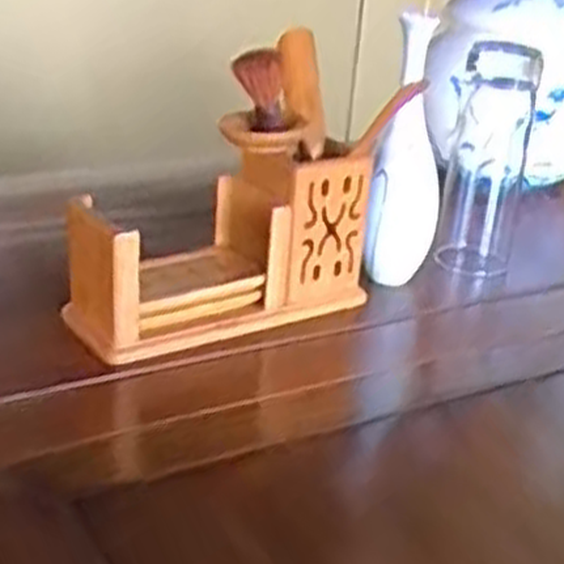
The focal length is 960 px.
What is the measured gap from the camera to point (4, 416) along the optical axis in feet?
1.674

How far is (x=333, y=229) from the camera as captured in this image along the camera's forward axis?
2.068 feet

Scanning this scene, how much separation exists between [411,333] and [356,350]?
62 millimetres

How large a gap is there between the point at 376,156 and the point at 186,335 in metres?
0.176

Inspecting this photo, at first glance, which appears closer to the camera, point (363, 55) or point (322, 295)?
point (322, 295)

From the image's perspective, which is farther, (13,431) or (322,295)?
(322,295)

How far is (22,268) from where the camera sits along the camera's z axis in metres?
0.781

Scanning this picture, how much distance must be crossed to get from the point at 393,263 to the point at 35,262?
297 millimetres

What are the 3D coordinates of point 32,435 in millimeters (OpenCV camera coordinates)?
(-133, 81, 503)

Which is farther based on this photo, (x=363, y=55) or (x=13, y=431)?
(x=363, y=55)

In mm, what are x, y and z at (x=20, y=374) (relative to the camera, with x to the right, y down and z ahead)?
(-171, 61, 621)

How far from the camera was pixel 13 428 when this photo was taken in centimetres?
50.2

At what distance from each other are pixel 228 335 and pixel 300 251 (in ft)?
0.234

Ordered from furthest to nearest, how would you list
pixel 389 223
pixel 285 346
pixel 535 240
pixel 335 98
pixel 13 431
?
pixel 335 98 > pixel 535 240 > pixel 389 223 > pixel 285 346 > pixel 13 431

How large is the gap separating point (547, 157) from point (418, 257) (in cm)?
23.1

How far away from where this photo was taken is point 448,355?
0.706 meters

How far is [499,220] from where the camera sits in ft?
2.463

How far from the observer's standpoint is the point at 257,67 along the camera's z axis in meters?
0.599

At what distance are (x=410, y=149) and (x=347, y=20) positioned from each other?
1.212 metres

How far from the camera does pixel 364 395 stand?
0.643 meters

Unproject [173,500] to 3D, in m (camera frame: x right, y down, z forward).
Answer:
(-0.060, 0.121, 0.523)

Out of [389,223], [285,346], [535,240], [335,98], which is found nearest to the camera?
[285,346]

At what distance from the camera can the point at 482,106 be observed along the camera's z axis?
0.808 m
